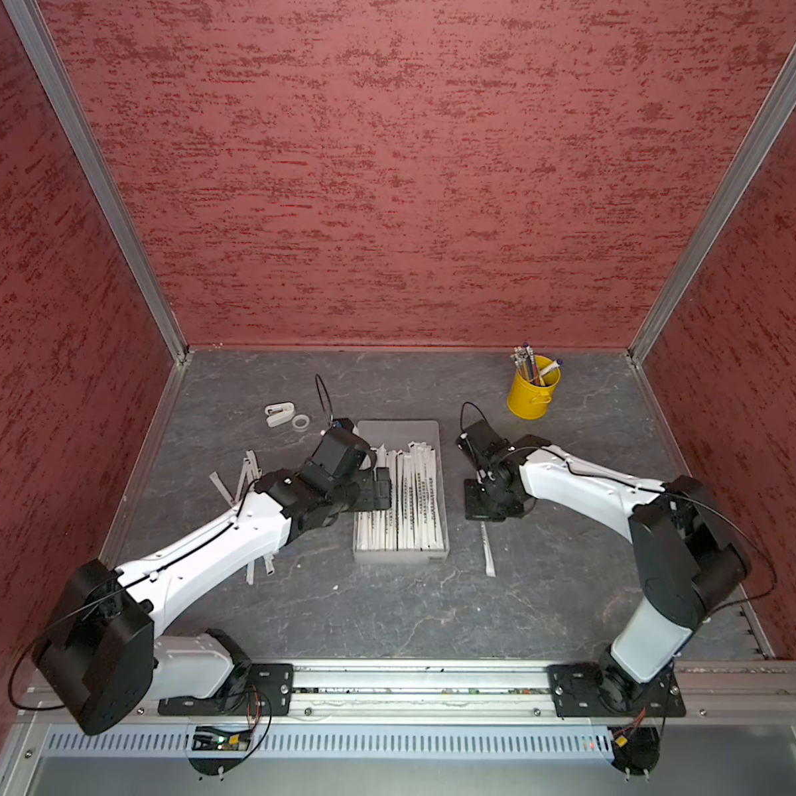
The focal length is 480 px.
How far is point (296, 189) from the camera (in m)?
0.938
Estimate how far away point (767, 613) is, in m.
0.856
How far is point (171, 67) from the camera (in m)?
0.779
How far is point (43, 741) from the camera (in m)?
0.717
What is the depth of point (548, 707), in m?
0.747
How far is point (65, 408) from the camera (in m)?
0.831
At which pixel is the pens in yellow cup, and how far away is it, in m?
(522, 357), 0.977 m
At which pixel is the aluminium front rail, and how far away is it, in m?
(767, 689), 0.775 m
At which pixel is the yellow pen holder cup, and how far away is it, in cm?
(527, 400), 105.1 cm
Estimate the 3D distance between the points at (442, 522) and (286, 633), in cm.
33.4
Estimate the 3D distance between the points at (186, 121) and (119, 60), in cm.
11.9
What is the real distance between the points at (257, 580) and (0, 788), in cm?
43.0
